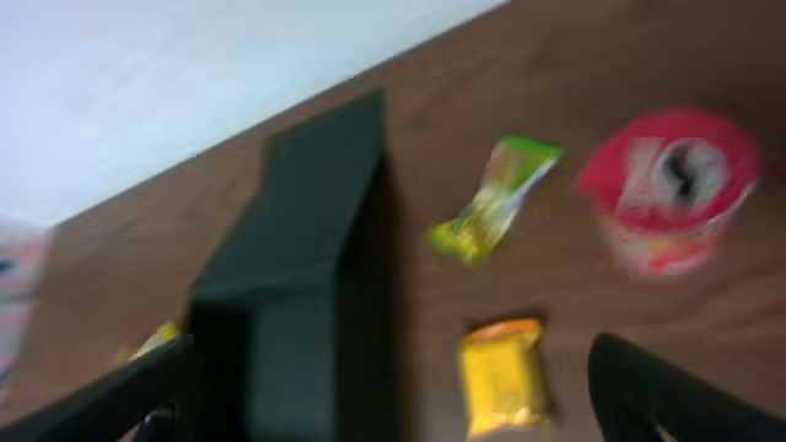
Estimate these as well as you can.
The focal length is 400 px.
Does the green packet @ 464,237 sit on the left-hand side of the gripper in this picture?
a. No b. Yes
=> a. No
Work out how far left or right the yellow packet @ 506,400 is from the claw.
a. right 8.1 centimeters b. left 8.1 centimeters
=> a. right 8.1 centimeters
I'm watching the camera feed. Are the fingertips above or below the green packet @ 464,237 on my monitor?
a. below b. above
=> a. below
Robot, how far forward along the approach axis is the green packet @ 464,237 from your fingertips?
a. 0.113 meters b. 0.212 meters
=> b. 0.212 meters
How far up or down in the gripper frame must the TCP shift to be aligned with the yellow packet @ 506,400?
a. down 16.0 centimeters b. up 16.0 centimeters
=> a. down 16.0 centimeters
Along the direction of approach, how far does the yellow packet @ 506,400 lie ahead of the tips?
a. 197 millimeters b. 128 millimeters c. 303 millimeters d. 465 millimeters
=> b. 128 millimeters
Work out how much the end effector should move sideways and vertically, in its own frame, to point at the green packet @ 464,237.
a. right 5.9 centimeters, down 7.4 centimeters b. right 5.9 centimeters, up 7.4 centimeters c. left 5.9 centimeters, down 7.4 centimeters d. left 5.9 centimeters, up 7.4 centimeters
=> a. right 5.9 centimeters, down 7.4 centimeters
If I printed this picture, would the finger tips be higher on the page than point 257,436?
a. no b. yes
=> b. yes
